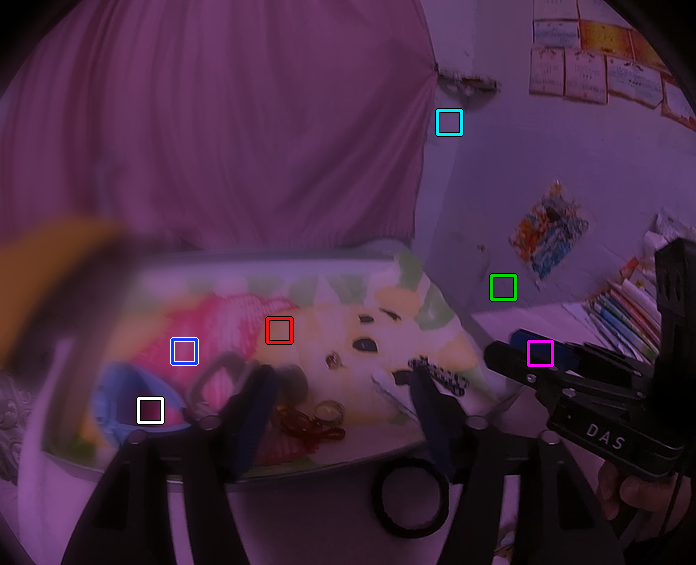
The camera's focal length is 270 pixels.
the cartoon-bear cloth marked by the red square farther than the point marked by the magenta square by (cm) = 8.0
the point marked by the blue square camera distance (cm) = 19.1
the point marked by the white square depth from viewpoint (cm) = 13.6
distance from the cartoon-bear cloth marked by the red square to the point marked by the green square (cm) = 111.9
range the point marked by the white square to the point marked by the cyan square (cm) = 156.2
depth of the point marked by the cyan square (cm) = 109.6
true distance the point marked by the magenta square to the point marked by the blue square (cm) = 27.7
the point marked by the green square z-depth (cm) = 104.0
